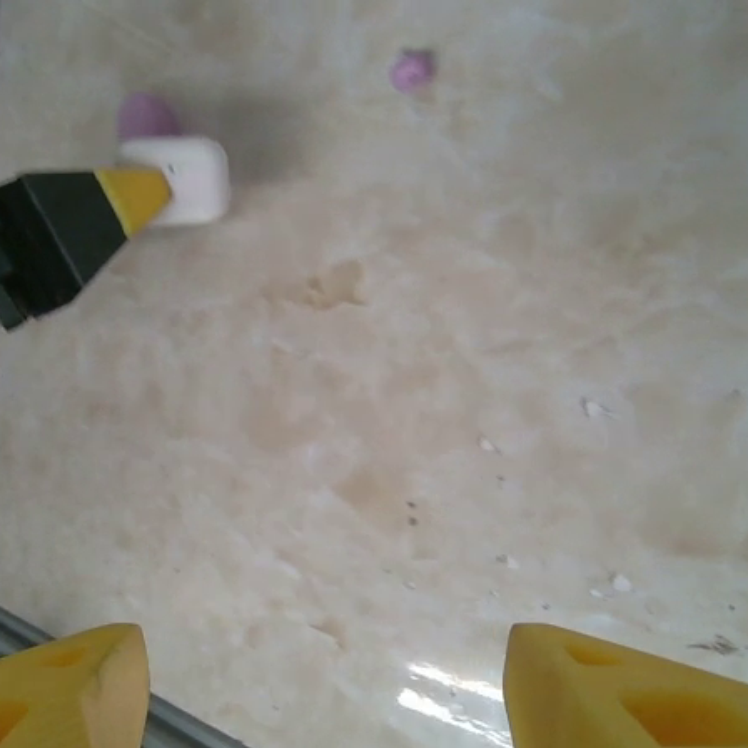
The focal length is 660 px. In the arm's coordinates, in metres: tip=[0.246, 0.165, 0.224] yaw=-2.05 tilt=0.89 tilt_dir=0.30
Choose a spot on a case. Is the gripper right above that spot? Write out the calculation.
Case: pixel (189, 176)
Where the gripper would land: (683, 551)
Error right in the image ≈ -0.199 m
Error up in the image ≈ 0.188 m
Image right, in the arm's axes = (cos(yaw), sin(yaw)) = (cos(-2.05), sin(-2.05)) = (-0.461, -0.887)
Image up, in the arm's axes = (-sin(yaw), cos(yaw)) = (0.887, -0.461)
Move = error right × image right + error up × image up = -0.199 × (-0.461, -0.887) + 0.188 × (0.887, -0.461) = (0.258, 0.090) m
New position = tip + move = (0.246, 0.165) + (0.258, 0.090) = (0.504, 0.255) m
Distance to move = √(0.258² + 0.090²) = 0.273 m
Lined up (within 0.02 m)? 0.273 ≥ 0.02, so no
